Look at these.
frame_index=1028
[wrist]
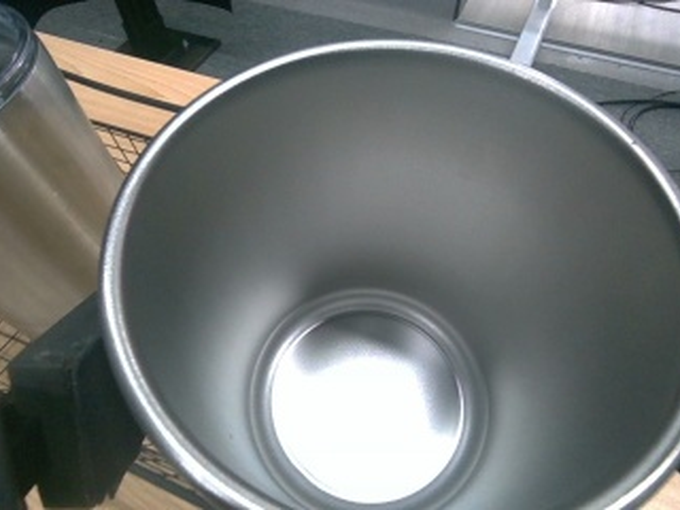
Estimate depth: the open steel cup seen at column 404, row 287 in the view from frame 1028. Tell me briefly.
Close to 11.8 centimeters.
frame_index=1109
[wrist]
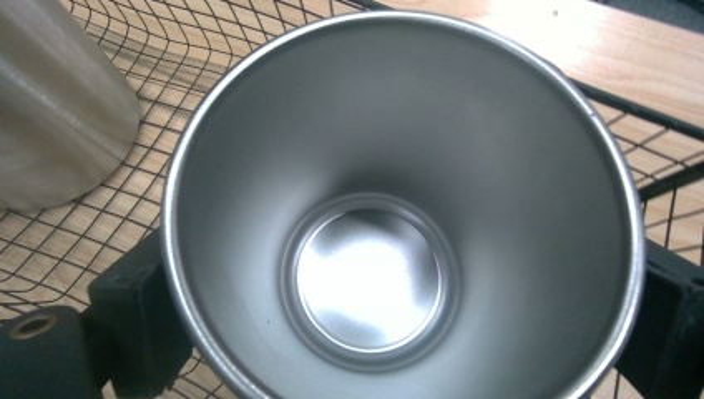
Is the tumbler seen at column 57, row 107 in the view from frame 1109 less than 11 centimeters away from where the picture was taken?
no
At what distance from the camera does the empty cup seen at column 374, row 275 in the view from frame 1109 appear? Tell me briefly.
Approximately 11.6 centimeters.
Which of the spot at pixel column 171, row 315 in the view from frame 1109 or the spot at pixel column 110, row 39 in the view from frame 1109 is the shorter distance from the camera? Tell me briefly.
Should be the spot at pixel column 171, row 315 in the view from frame 1109.
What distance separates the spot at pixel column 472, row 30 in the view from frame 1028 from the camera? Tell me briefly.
About 153.8 centimeters.
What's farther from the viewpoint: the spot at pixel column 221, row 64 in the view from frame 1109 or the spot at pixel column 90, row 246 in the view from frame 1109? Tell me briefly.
Probably the spot at pixel column 221, row 64 in the view from frame 1109.
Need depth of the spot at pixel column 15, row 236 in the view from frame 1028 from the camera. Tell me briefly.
Somewhere near 17.7 centimeters.
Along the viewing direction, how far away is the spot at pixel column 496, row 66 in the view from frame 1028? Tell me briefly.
About 8.1 centimeters from the camera.
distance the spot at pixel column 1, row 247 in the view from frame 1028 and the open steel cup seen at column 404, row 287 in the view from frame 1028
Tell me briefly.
About 15.8 centimeters apart.
